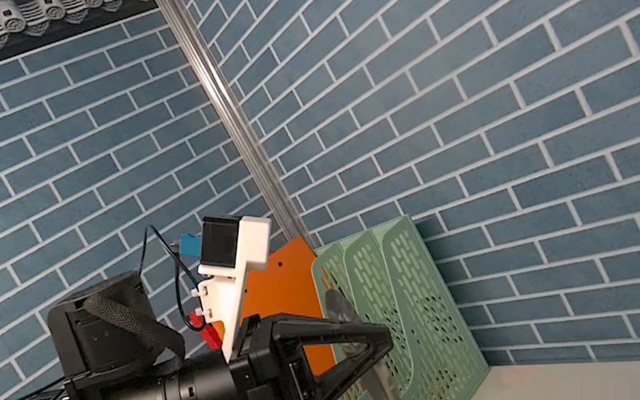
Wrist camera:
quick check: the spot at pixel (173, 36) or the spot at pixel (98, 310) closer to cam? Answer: spot at pixel (98, 310)
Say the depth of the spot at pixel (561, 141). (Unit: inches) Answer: 28.8
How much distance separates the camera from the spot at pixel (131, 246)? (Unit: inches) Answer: 34.1
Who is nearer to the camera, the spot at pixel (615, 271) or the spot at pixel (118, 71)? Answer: spot at pixel (615, 271)
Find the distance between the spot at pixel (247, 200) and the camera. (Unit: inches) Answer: 40.2
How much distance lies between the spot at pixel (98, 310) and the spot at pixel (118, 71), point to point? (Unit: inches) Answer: 27.3
